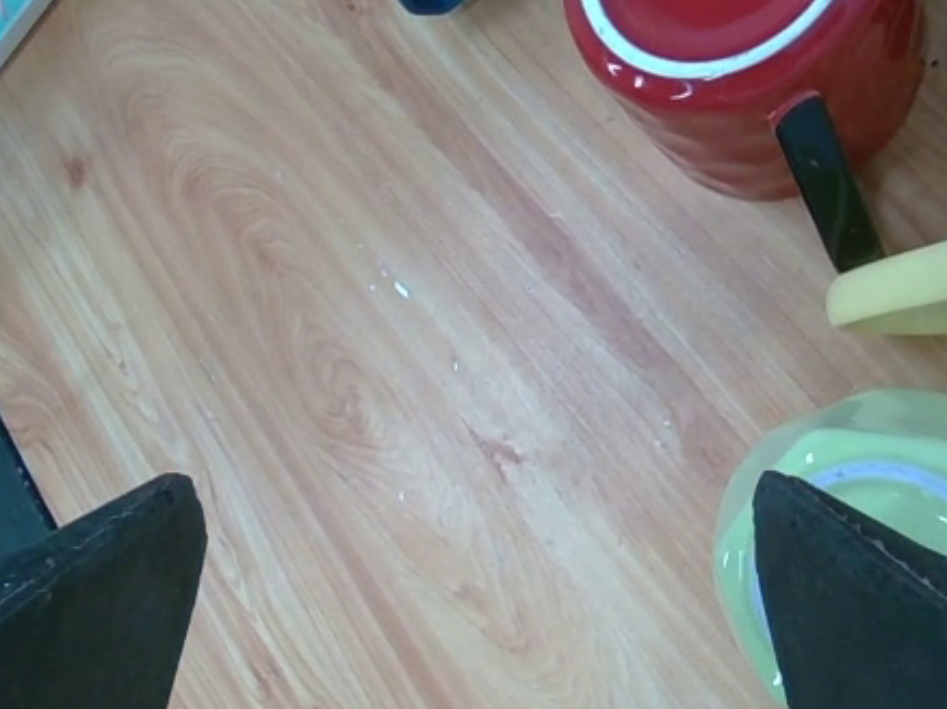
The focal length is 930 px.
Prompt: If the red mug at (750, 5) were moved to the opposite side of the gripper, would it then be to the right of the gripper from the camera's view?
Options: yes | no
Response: no

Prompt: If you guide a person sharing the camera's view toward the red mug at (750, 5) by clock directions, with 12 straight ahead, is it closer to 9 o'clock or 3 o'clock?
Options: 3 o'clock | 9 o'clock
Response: 3 o'clock

